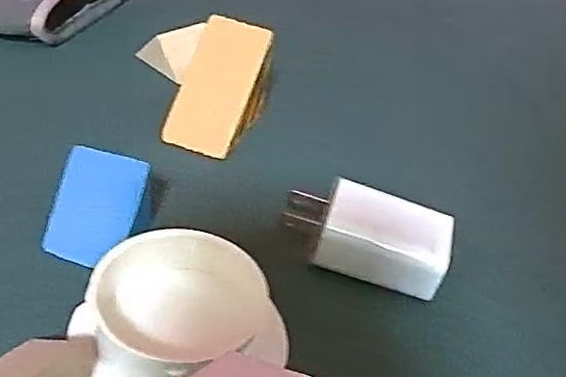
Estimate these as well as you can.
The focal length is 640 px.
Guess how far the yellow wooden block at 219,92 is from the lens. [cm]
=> From the lens, the yellow wooden block at 219,92 is about 25.9 centimeters away.
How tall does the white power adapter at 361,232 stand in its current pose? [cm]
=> As it sits, the white power adapter at 361,232 is 2.3 centimeters tall.
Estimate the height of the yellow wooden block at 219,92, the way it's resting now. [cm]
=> In this pose, the height of the yellow wooden block at 219,92 is 4.0 centimeters.
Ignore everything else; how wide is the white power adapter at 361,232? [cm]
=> Measured across, the white power adapter at 361,232 comes to 3.1 centimeters.
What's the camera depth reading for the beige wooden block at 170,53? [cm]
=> Looking through the camera, the beige wooden block at 170,53 is about 29.6 centimeters away.
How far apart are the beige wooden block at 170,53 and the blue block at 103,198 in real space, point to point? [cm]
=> In the real scene, the beige wooden block at 170,53 and the blue block at 103,198 are separated by 11.8 centimeters, point to point.
